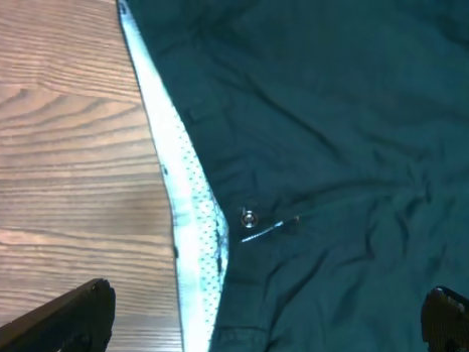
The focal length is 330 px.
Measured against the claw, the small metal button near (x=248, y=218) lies left.
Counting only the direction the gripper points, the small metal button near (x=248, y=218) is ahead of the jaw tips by 20 centimetres.
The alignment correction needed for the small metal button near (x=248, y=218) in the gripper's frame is 2 centimetres left and 10 centimetres down.
